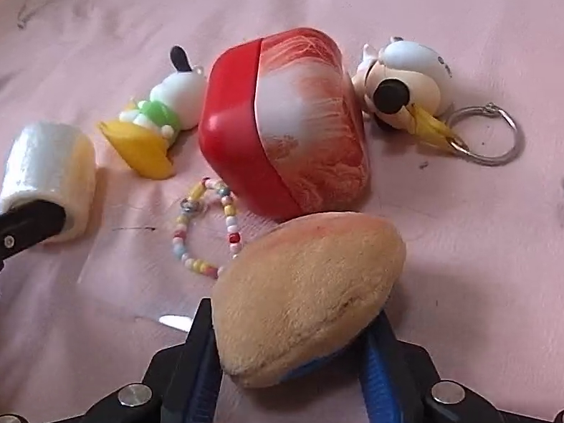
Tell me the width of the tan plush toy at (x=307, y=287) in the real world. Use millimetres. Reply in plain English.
For the tan plush toy at (x=307, y=287), the width is 33 millimetres.
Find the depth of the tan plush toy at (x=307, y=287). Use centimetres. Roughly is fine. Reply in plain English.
The tan plush toy at (x=307, y=287) appears at a camera distance of 10 centimetres.
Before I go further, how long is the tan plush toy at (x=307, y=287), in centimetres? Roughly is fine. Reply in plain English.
Judging from the image, the tan plush toy at (x=307, y=287) is about 5 centimetres long.
